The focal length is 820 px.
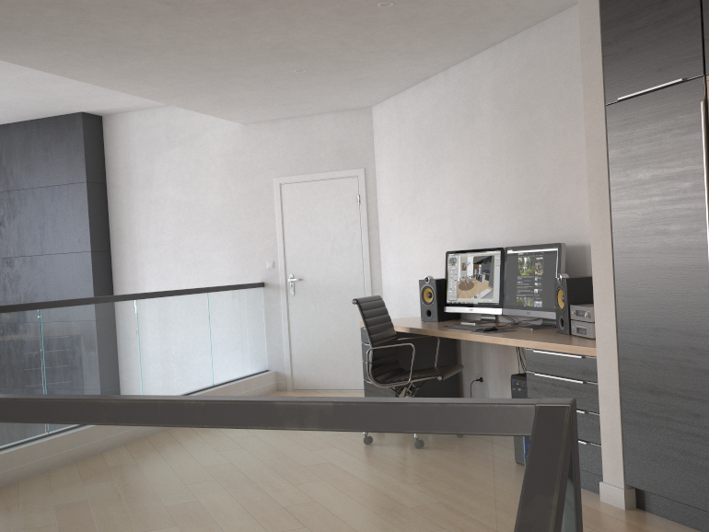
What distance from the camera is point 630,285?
3.72 m

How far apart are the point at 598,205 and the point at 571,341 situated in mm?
828

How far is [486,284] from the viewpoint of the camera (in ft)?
18.8

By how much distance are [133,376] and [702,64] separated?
15.2 ft

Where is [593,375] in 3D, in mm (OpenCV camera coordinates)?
(1176, 542, 3999)

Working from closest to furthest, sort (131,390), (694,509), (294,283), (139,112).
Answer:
(694,509)
(131,390)
(294,283)
(139,112)

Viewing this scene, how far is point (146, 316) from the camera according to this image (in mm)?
6493

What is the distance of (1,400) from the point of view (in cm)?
164

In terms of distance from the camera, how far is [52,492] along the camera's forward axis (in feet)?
5.32

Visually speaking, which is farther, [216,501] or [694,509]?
[694,509]

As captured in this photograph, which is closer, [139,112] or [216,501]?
[216,501]

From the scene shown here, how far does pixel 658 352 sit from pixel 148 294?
13.7 feet

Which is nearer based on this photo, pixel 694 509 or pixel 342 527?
pixel 342 527

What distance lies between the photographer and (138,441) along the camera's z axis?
1537 millimetres

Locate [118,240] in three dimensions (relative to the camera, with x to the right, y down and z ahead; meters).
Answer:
(-2.57, -0.27, 8.91)

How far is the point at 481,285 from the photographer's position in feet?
19.0

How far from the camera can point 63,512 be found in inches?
63.5

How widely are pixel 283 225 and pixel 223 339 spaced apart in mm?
1343

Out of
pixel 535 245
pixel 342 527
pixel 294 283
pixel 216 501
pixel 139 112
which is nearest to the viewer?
pixel 342 527

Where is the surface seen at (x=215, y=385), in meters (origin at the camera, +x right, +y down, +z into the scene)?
(-1.25, 1.07, 7.34)

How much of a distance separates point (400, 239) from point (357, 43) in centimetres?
224

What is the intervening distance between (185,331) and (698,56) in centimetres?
485

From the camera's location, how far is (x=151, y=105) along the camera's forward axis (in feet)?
28.0
